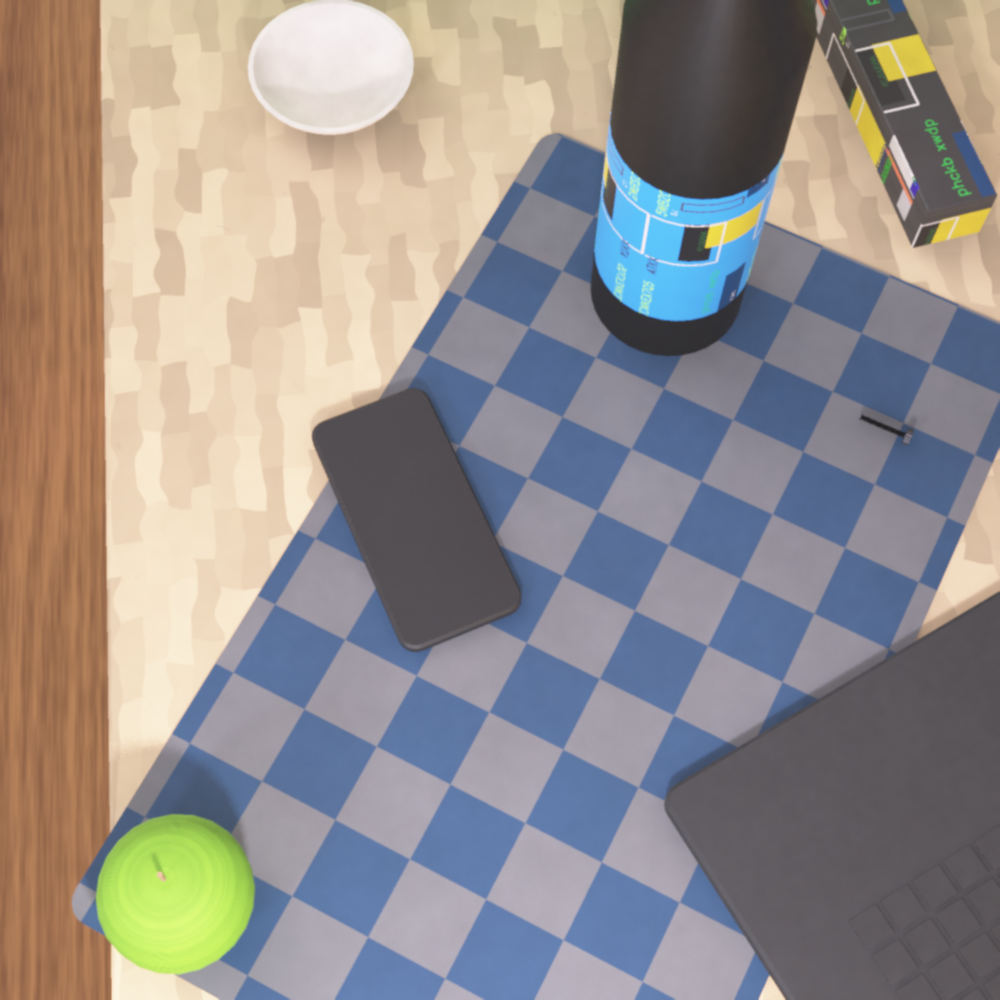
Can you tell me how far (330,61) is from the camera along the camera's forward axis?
1.01 m

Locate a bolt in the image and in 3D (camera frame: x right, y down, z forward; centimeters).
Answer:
(888, 428), at (21.6, -4.0, 91.2)

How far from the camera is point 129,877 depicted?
2.453 feet

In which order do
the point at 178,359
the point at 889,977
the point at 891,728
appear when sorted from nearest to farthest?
the point at 889,977
the point at 891,728
the point at 178,359

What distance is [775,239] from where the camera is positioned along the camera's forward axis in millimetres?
969

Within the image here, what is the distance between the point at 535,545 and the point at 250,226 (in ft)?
0.86

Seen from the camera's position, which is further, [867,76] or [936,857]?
[867,76]

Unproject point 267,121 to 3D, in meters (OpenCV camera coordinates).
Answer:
(-0.141, -0.230, 1.000)

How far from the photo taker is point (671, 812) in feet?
2.69

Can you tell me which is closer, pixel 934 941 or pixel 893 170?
pixel 934 941

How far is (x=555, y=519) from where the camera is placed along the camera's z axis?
0.89m

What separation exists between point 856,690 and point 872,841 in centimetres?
7.8

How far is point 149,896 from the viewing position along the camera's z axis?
743 mm

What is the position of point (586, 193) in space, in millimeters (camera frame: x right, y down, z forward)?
(52, -183, 981)

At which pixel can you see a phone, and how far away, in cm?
(416,520), 88.4 cm

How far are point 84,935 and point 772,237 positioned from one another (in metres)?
0.98

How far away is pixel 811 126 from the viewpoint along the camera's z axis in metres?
1.00

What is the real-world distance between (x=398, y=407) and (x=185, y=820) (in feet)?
0.86

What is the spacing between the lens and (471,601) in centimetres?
86.5
